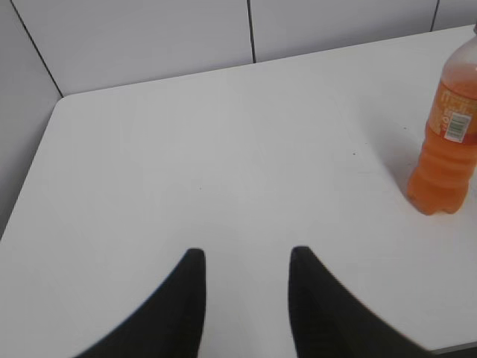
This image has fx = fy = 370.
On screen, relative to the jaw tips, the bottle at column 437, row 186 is higher.
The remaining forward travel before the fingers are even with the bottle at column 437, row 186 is 258 mm.
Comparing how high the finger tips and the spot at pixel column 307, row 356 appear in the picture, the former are higher.
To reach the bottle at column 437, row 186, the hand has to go right.
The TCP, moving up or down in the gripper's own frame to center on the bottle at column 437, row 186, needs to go 83 mm down.
